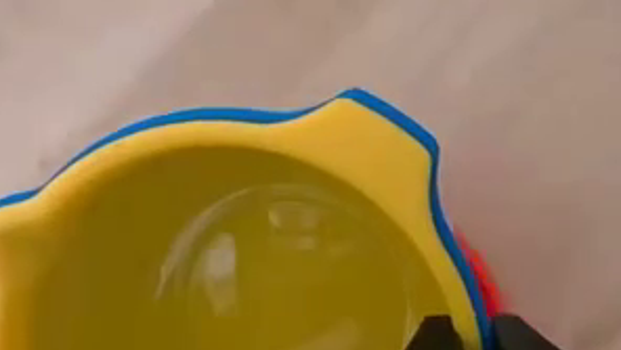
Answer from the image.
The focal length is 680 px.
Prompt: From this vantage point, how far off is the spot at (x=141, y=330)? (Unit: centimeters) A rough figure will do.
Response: 13

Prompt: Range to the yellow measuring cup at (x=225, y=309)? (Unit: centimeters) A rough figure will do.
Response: 13

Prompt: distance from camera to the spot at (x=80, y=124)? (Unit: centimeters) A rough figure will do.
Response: 29

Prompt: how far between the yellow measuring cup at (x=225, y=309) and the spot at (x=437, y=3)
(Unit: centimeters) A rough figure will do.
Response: 16

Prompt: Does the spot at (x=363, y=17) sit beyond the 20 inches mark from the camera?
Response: no

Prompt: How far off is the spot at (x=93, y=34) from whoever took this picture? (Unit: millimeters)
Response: 284

